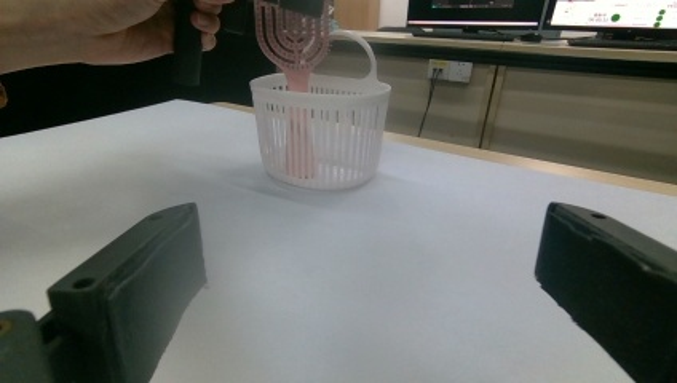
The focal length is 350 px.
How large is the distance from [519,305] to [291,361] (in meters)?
0.141

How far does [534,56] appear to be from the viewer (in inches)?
48.78

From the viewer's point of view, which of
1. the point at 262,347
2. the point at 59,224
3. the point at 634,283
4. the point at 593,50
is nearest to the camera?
the point at 634,283

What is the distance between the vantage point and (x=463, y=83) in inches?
55.39

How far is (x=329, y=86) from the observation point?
377 millimetres

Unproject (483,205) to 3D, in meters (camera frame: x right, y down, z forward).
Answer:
(0.136, 0.012, 0.322)

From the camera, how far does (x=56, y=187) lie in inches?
13.18

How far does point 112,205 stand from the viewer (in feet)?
1.012

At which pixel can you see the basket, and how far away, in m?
(324, 131), 0.306 m

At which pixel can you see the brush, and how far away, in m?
[294,48], 0.337 m

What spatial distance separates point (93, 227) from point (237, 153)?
182 millimetres

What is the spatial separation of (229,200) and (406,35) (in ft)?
4.617

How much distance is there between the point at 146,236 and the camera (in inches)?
2.80

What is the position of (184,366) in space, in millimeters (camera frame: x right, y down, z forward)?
(-76, 87, 171)

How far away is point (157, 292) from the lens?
6.9 cm

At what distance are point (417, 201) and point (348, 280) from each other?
12.6cm

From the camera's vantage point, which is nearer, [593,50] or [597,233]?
[597,233]

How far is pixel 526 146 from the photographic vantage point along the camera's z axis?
1.396m

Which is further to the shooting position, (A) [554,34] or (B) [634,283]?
(A) [554,34]
